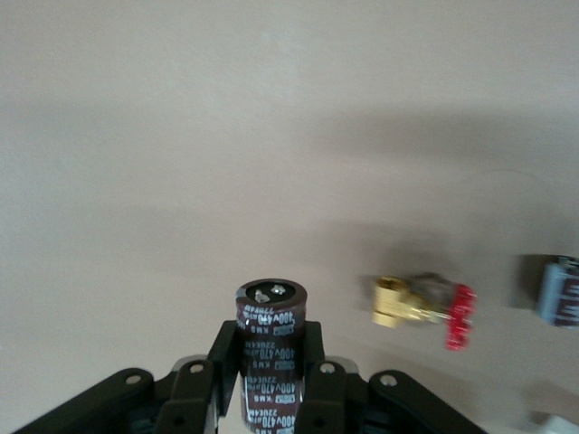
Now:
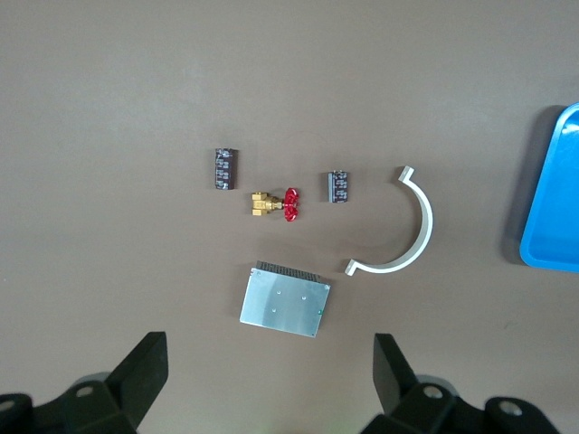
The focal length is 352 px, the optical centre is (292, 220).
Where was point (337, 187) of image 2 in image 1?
[569, 299]
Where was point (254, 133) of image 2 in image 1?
[396, 166]
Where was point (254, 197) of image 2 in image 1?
[383, 293]
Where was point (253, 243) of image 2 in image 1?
[367, 359]
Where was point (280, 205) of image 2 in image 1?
[434, 316]
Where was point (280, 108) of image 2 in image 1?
[461, 117]
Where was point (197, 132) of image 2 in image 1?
[284, 158]
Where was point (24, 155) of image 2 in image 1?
[12, 180]
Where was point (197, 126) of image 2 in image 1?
[285, 146]
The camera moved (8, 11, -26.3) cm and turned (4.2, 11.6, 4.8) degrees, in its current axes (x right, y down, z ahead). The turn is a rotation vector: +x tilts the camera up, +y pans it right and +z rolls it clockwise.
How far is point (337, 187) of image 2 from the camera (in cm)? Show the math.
Same point in image 1: (569, 299)
Lens distortion: small
Without the rotation = (569, 299) rotated by (-4.2, -11.6, -4.8) degrees = (477, 297)
Parallax in x = 477 - 337 = 140 px
Pixels from centre = 477 - 292 = 185 px
Depth = (focal length · move right - pixels from centre · move ahead) / parallax = (352 · 8 - 185 · (-26.3)) / 140 = (2816 - (-4865.5)) / 140 = 7681.5 / 140 = 54.9 cm
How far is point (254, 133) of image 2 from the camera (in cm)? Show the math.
Same point in image 1: (396, 166)
Lens distortion: small
Without the rotation = (396, 166) rotated by (-4.2, -11.6, -4.8) degrees = (318, 188)
Parallax in x = 318 - 254 = 64 px
Pixels from centre = 318 - 292 = 26 px
Depth = (focal length · move right - pixels from centre · move ahead) / parallax = (352 · 8 - 26 · (-26.3)) / 64 = (2816 - (-683.8)) / 64 = 3499.8 / 64 = 54.7 cm
